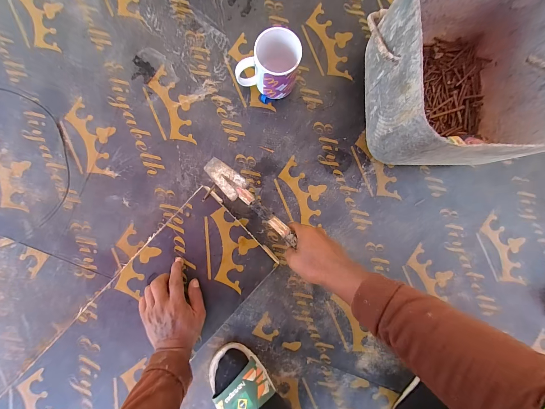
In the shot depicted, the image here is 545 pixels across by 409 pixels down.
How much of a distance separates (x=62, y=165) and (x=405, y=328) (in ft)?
2.142

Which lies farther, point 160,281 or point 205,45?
point 205,45

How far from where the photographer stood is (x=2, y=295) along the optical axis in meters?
0.493

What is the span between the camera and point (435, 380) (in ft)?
0.861

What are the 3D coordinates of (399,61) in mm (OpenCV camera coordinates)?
(192, -216, 379)

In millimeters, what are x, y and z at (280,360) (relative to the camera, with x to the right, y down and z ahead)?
(16, 320, 516)

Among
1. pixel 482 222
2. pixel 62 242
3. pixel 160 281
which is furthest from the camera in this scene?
pixel 482 222

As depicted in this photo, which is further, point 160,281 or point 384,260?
point 384,260

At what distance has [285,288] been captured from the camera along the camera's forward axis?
1.696ft

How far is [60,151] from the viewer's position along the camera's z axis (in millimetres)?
505

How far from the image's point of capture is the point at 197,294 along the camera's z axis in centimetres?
44.3

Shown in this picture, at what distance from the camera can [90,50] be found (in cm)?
51.3

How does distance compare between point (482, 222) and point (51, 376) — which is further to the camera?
point (482, 222)

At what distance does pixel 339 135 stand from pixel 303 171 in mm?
111

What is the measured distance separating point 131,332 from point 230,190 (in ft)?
1.131

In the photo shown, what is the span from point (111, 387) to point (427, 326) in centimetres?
52.6

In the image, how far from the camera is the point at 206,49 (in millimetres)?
527

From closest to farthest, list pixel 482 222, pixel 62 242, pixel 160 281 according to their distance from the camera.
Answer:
pixel 160 281, pixel 62 242, pixel 482 222

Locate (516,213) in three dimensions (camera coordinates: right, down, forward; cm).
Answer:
(54.2, 2.0, 55.6)

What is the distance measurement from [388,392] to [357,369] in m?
0.088

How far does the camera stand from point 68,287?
1.618 feet

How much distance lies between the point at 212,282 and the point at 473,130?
61.7 cm

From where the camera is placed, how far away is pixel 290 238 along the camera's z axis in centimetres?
39.3
